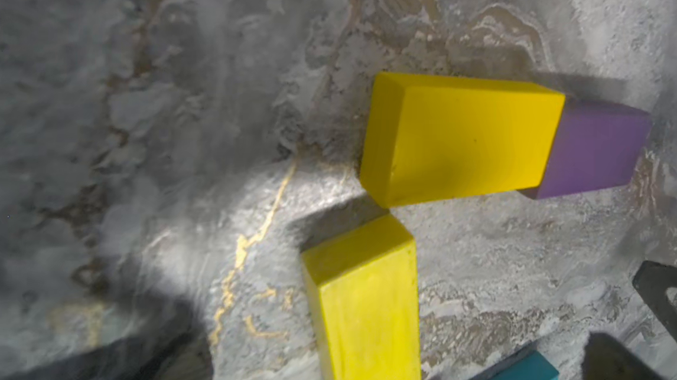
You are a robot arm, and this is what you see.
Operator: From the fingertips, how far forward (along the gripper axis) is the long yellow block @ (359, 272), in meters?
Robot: Close to 0.014m.
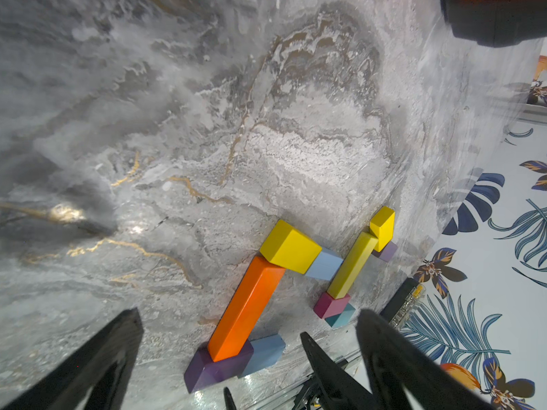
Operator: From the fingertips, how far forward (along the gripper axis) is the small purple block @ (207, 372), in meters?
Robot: Close to 0.045m.
